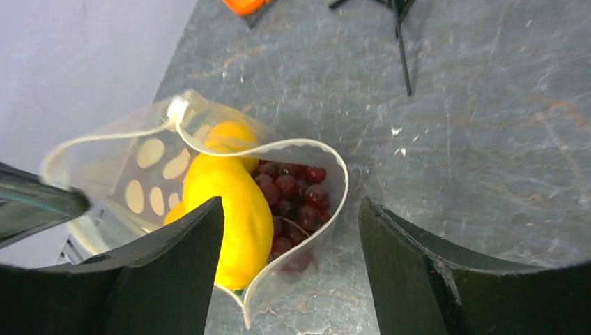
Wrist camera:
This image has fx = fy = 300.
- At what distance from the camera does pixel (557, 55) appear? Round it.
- About 0.26 meters.
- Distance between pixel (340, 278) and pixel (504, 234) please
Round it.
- About 0.15 meters.
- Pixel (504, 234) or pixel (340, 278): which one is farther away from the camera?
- Pixel (340, 278).
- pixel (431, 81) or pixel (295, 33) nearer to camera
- Pixel (431, 81).
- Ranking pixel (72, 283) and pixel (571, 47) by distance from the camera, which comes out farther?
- Pixel (571, 47).
